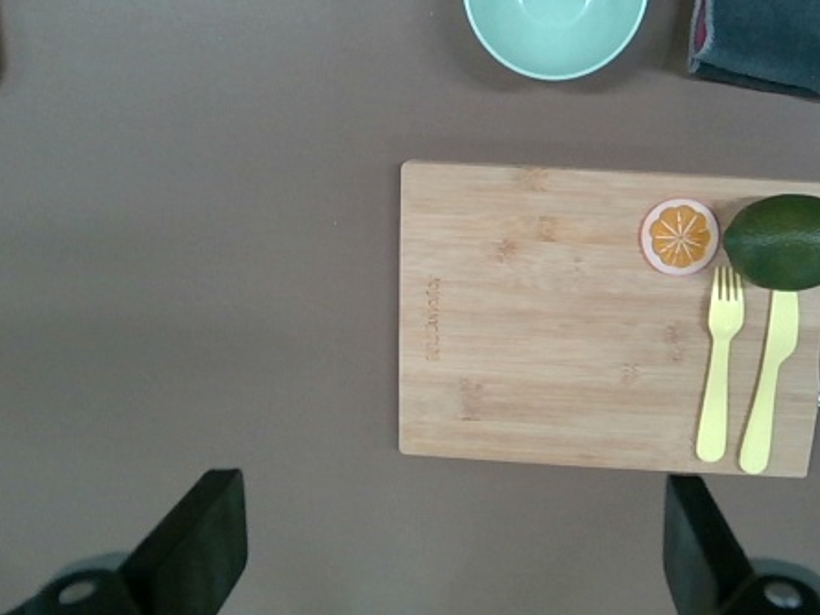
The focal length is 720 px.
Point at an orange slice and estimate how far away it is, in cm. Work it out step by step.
Position in the image: (678, 233)
Edge pixels: (678, 198), (678, 274)
Apparent size = 274 - 198 = 76 px
Actual size: about 5.6 cm
Depth = focal length * actual size / apparent size = 720 * 5.6 / 76 = 53.1 cm
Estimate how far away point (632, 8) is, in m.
0.466
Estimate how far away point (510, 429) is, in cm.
57.1
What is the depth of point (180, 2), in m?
0.525
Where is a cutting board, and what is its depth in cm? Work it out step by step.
Position in the image: (551, 349)
Edge pixels: (610, 466), (625, 173)
Apparent size = sqrt((625 - 610)^2 + (466 - 173)^2) = 293 px
Actual size: about 23.7 cm
Depth = focal length * actual size / apparent size = 720 * 23.7 / 293 = 58.2 cm
